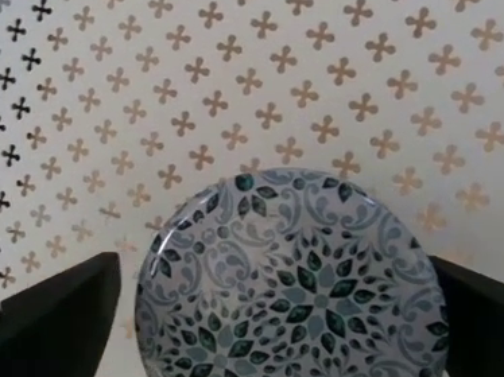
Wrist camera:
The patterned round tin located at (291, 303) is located 2.6 cm from the end effector's fingertips.
